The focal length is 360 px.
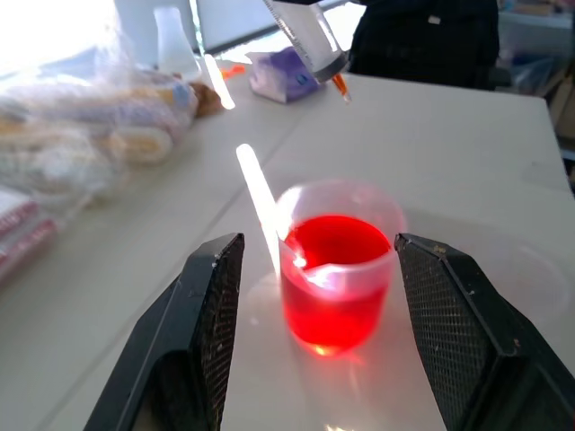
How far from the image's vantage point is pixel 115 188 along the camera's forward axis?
0.418 meters

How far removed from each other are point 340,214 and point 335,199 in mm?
14

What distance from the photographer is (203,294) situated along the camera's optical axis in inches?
2.60

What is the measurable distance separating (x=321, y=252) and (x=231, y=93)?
48.5 cm

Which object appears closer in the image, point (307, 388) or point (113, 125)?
point (307, 388)

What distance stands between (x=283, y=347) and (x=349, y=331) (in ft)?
0.190

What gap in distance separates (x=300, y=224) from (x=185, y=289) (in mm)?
221

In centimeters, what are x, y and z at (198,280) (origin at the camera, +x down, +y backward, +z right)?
(1.3, -6.9, -1.7)

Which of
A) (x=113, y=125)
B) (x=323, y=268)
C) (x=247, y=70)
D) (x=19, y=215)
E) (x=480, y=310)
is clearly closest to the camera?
(x=480, y=310)

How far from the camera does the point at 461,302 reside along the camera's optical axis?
2.62 inches

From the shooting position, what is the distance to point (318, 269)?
217 mm

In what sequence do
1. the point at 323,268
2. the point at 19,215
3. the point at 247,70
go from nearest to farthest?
the point at 323,268
the point at 19,215
the point at 247,70

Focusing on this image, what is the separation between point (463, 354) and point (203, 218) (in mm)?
365

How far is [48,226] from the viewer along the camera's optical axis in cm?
36.0

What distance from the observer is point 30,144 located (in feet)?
1.388

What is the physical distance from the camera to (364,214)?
28.3cm

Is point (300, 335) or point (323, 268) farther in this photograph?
point (300, 335)

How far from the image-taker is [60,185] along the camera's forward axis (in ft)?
1.297

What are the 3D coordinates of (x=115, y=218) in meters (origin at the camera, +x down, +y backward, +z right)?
(0.003, -0.411, -0.200)

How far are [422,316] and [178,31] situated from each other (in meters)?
0.752

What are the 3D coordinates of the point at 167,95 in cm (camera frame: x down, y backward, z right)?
(-17.0, -49.6, -16.8)

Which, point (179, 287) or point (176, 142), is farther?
point (176, 142)

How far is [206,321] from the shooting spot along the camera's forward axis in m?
0.064
